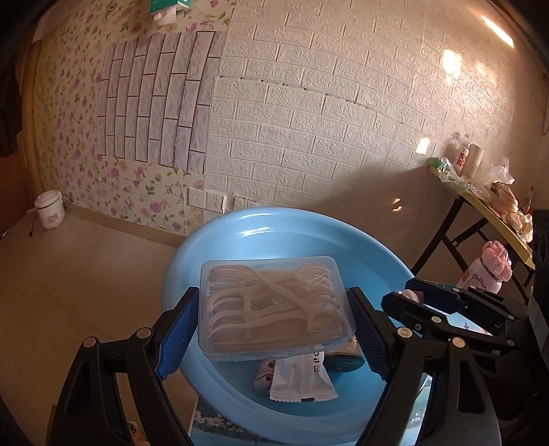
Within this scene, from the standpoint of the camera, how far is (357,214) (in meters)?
0.85

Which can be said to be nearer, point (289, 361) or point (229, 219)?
point (289, 361)

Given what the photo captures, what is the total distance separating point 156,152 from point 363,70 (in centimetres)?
88.3

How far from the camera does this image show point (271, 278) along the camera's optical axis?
0.364ft

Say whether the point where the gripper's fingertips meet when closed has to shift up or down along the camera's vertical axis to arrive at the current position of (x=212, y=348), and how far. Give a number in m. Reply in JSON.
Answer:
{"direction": "down", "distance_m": 0.020}

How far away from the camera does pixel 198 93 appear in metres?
0.62

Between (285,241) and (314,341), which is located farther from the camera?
(285,241)

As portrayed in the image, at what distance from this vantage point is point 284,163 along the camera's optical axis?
76.0 cm

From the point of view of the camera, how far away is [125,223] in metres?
1.00

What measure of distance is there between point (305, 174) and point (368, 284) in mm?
605

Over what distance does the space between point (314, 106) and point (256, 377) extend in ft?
2.46

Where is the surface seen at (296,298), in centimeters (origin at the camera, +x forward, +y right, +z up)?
(10.5, 1.1, -3.4)

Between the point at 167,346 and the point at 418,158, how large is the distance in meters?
0.93

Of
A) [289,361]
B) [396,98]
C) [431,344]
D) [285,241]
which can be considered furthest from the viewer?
[396,98]

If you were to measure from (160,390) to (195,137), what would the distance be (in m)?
0.84

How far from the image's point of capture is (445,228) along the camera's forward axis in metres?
0.70

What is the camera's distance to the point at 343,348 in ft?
0.56

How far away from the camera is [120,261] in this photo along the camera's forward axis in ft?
2.98

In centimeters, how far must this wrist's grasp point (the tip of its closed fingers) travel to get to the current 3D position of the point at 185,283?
7.1

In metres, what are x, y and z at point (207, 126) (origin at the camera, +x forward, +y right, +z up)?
(0.697, -0.253, 0.401)

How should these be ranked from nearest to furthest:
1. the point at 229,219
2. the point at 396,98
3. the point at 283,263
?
the point at 283,263 < the point at 229,219 < the point at 396,98

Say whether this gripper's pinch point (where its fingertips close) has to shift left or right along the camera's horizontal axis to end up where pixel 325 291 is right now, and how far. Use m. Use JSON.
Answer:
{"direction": "right", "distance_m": 0.028}

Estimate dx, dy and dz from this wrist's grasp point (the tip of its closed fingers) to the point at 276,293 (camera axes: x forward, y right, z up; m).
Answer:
(-0.024, 0.001, 0.003)

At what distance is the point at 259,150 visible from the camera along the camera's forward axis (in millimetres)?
740

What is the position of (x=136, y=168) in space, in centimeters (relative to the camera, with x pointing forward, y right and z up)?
(81.2, -65.0, 30.3)

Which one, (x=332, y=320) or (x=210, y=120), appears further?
(x=210, y=120)

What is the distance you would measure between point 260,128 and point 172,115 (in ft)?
1.20
